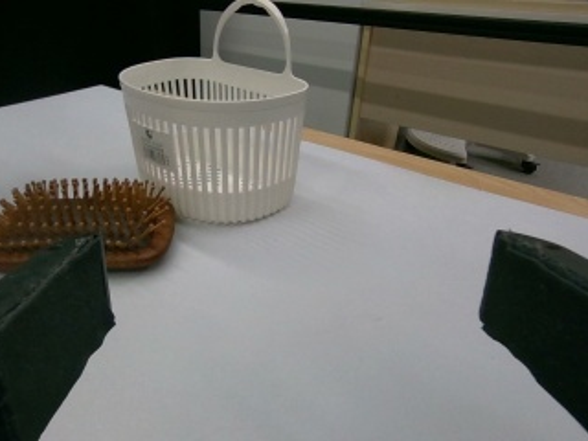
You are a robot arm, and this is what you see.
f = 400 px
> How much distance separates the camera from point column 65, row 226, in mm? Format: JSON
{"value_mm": 264}
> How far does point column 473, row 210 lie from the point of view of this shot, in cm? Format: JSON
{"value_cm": 36.5}
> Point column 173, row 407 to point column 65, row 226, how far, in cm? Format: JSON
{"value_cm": 15.6}
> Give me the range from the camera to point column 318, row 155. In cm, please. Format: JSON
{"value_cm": 45.1}
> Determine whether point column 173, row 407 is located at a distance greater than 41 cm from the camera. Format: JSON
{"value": false}
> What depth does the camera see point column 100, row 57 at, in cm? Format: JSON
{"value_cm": 143.3}
